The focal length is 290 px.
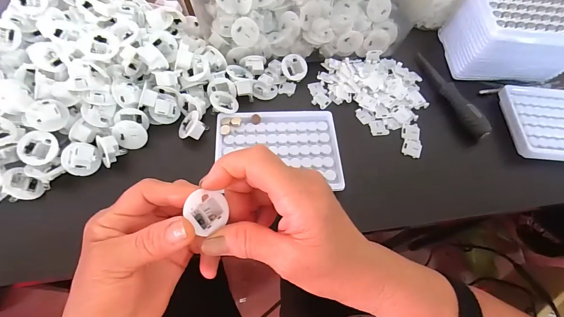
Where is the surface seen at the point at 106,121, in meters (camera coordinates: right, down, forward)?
(-0.183, -0.038, 0.301)

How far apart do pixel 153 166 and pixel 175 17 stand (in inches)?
6.82

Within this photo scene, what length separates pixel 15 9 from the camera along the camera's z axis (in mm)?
309

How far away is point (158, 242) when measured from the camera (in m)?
0.187

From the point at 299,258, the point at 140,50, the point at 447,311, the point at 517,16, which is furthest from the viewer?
the point at 517,16

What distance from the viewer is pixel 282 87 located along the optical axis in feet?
1.200

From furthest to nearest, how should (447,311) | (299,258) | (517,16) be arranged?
(517,16)
(447,311)
(299,258)

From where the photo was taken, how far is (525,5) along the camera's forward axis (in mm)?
338

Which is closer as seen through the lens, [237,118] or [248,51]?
[237,118]

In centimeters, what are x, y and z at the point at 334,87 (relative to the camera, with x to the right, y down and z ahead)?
(6.6, -8.9, 36.1)

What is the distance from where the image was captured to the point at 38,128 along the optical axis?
273mm

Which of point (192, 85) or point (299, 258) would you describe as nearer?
point (299, 258)

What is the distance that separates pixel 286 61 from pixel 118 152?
217 millimetres

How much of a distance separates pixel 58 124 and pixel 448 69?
46.9 cm

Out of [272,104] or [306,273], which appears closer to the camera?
[306,273]

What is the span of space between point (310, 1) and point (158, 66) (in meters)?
0.193

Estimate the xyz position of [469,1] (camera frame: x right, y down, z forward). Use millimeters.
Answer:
(234, -196, 360)

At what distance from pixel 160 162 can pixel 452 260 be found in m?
1.065

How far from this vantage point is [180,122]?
0.326 metres

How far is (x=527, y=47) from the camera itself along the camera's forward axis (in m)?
0.325

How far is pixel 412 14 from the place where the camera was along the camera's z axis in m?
0.396

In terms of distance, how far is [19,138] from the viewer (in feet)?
0.887

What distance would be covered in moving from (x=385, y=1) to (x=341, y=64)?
0.105 meters
